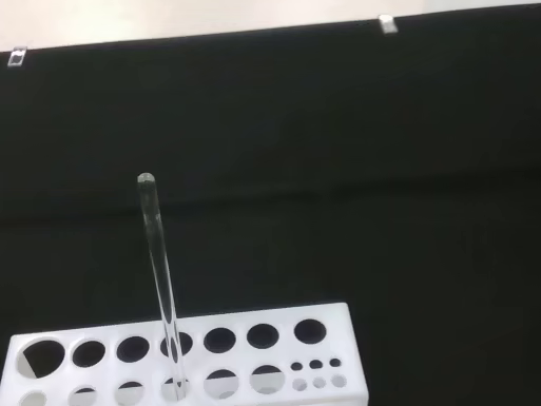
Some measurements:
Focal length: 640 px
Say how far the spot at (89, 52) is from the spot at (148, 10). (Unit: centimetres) Roughly 15.1 cm
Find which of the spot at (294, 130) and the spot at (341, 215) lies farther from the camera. The spot at (294, 130)
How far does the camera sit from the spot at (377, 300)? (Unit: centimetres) Roughly 55.0 cm
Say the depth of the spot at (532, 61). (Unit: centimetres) Roughly 81.6 cm
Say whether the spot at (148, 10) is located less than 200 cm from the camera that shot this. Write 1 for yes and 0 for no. 1
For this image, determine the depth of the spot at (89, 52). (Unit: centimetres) Roughly 86.8 cm
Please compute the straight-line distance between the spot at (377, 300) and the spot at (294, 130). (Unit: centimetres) Roughly 25.2 cm
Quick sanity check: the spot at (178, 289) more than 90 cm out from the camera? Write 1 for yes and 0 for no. 0
